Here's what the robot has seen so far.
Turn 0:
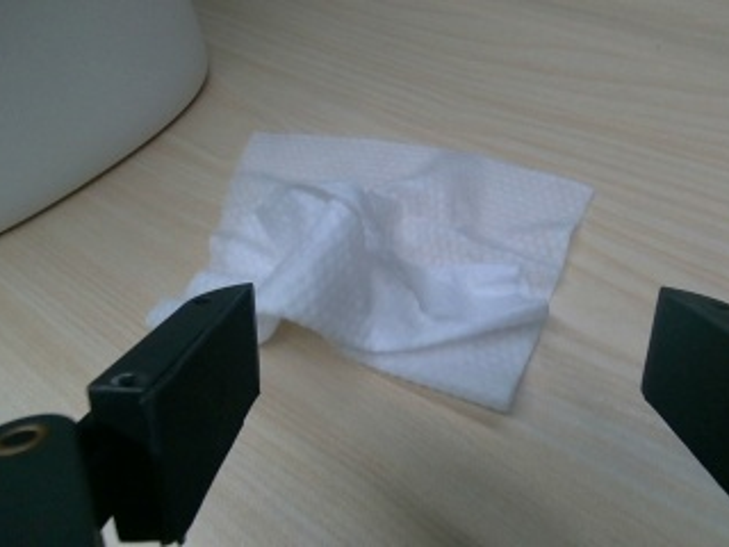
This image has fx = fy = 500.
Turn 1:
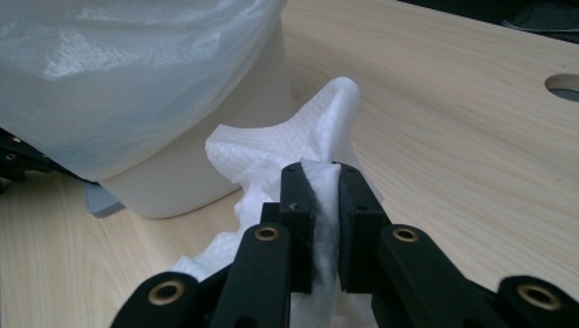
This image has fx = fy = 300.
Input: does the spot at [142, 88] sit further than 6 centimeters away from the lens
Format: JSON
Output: {"answer": true}
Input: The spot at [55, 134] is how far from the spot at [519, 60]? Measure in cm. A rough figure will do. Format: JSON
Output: {"answer_cm": 43}
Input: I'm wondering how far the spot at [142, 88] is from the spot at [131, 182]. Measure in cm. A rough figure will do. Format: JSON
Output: {"answer_cm": 9}
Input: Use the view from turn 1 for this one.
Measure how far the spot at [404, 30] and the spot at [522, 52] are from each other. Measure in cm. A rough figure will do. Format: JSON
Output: {"answer_cm": 14}
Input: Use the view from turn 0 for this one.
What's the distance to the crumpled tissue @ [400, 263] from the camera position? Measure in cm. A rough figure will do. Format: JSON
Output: {"answer_cm": 16}
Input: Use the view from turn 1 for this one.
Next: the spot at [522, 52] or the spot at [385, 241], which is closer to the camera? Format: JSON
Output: {"answer": "spot at [385, 241]"}
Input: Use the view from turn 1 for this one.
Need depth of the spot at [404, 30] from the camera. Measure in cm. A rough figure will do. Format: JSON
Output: {"answer_cm": 41}
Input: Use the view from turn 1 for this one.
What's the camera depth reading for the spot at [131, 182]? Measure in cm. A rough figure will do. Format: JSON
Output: {"answer_cm": 21}
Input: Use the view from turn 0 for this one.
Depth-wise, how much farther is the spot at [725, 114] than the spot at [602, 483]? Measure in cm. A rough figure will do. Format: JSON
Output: {"answer_cm": 7}
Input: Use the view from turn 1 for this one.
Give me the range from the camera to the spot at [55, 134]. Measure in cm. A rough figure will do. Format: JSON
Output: {"answer_cm": 15}
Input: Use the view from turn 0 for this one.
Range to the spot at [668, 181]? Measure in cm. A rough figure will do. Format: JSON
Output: {"answer_cm": 18}
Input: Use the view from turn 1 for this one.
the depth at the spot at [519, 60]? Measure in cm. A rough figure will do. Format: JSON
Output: {"answer_cm": 33}
